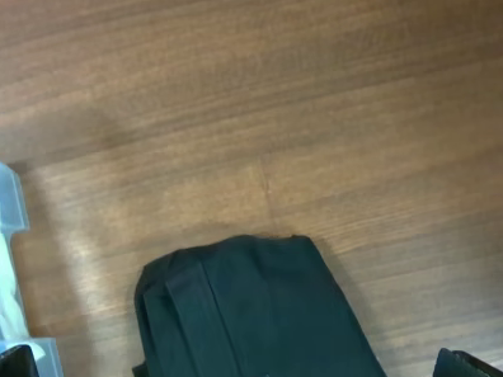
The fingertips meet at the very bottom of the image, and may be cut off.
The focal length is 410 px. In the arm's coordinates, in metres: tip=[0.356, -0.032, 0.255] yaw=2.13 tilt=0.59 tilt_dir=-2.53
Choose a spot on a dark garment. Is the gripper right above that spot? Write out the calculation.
Dark garment: pixel (247, 319)
Spot straight below the gripper: (256, 309)
Offset right in the image ≈ -0.008 m
Offset up in the image ≈ -0.007 m
Image right, in the arm's axes = (cos(yaw), sin(yaw)) = (cos(2.13), sin(2.13)) = (-0.531, 0.848)
Image up, in the arm's axes = (-sin(yaw), cos(yaw)) = (-0.848, -0.531)
Move = offset right × image right + offset up × image up = -0.008 × (-0.531, 0.848) + (-0.007) × (-0.848, -0.531) = (0.010, -0.003) m
Target = tip + move = (0.356, -0.032) + (0.010, -0.003) = (0.366, -0.035) m
Length of the move = √(0.010² + (-0.003)²) = 0.010 m
Lined up (within 0.02 m)? 0.010 < 0.02, so yes
